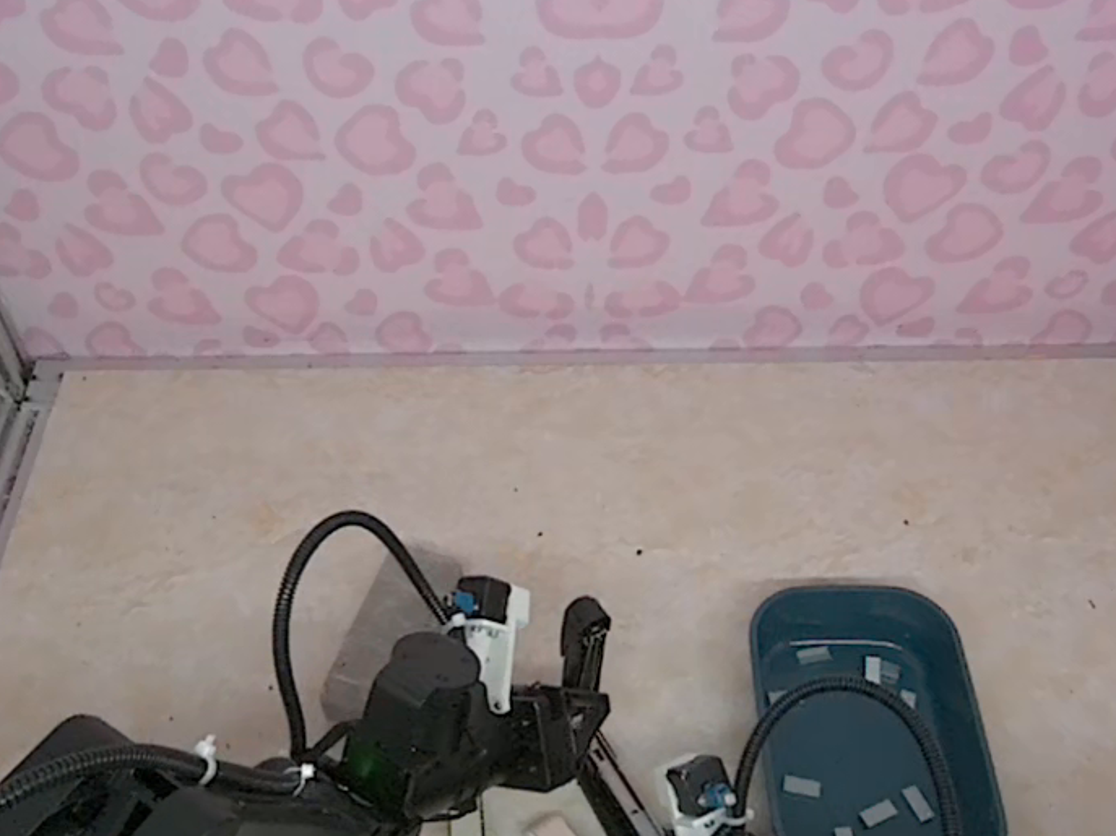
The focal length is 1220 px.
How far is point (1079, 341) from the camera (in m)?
1.273
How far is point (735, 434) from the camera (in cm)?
118.1
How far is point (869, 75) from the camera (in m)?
1.034
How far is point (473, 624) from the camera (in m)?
0.833
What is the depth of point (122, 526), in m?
1.111
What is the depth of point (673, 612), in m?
1.043
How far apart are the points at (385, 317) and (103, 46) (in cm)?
36.3
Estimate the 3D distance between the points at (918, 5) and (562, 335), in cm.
45.1
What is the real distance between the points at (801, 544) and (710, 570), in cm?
8.9
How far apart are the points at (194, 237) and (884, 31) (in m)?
0.645
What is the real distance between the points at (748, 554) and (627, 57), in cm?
44.2
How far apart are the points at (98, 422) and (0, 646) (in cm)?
25.5
